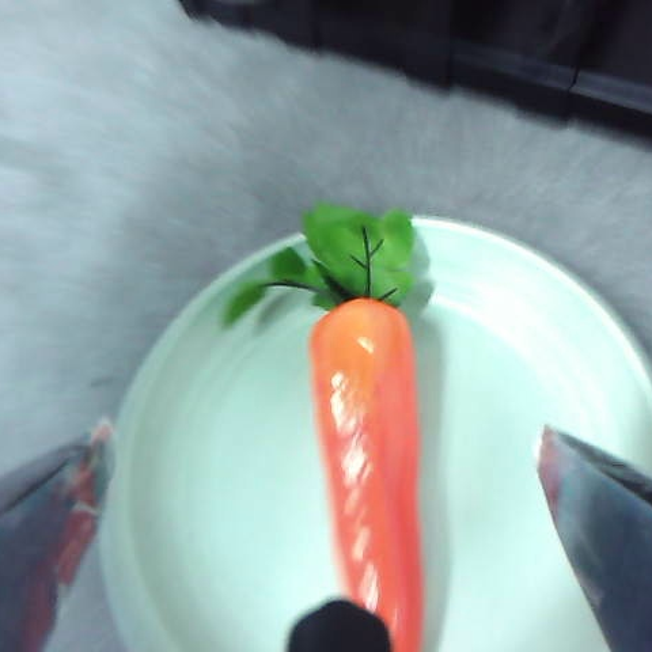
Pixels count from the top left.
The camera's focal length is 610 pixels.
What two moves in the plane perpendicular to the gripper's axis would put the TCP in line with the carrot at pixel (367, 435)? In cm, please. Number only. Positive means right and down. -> (1.3, 3.9)
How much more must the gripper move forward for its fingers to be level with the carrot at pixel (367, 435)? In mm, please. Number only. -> 66
